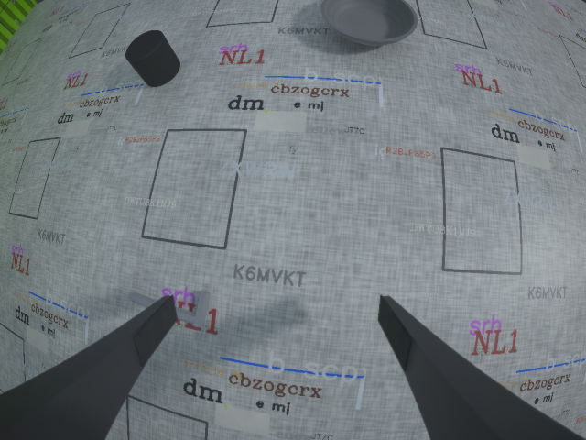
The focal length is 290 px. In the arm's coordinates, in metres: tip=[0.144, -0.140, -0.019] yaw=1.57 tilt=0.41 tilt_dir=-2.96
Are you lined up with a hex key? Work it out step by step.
Hex key: at (181, 313)
Going straight down, the gripper lands at: (284, 305)
Error right in the picture ~ -0.065 m
Error up in the picture ~ -0.006 m
Picture right, in the arm's axes = (cos(yaw), sin(yaw)) = (cos(1.57), sin(1.57)) = (0.001, 1.000)
Picture up, in the arm's axes = (-sin(yaw), cos(yaw)) = (-1.000, 0.001)
Move = error right * picture right + error up * picture up = -0.065 * (0.001, 1.000) + (-0.006) * (-1.000, 0.001) = (0.006, -0.065) m
New position = tip + move = (0.144, -0.140) + (0.006, -0.065) = (0.150, -0.205) m
Distance to move = sqrt(0.006**2 + (-0.065)**2) = 0.065 m
Lined up (within 0.02 m)? 0.065 >= 0.02, so no
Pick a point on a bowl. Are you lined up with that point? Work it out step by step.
Bowl: at (371, 20)
Going straight down, the gripper lands at: (284, 305)
Error right in the picture ~ 0.078 m
Error up in the picture ~ 0.234 m
Picture right, in the arm's axes = (cos(yaw), sin(yaw)) = (cos(1.57), sin(1.57)) = (0.001, 1.000)
Picture up, in the arm's axes = (-sin(yaw), cos(yaw)) = (-1.000, 0.001)
Move = error right * picture right + error up * picture up = 0.078 * (0.001, 1.000) + 0.234 * (-1.000, 0.001) = (-0.234, 0.078) m
New position = tip + move = (0.144, -0.140) + (-0.234, 0.078) = (-0.090, -0.062) m
Distance to move = sqrt((-0.234)**2 + 0.078**2) = 0.247 m
Lined up (within 0.02 m)? 0.247 >= 0.02, so no
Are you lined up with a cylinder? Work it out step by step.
Cylinder: at (153, 58)
Going straight down, the gripper lands at: (284, 305)
Error right in the picture ~ -0.102 m
Error up in the picture ~ 0.181 m
Picture right, in the arm's axes = (cos(yaw), sin(yaw)) = (cos(1.57), sin(1.57)) = (0.001, 1.000)
Picture up, in the arm's axes = (-sin(yaw), cos(yaw)) = (-1.000, 0.001)
Move = error right * picture right + error up * picture up = -0.102 * (0.001, 1.000) + 0.181 * (-1.000, 0.001) = (-0.181, -0.102) m
New position = tip + move = (0.144, -0.140) + (-0.181, -0.102) = (-0.037, -0.242) m
Distance to move = sqrt((-0.181)**2 + (-0.102)**2) = 0.208 m
Lined up (within 0.02 m)? 0.208 >= 0.02, so no
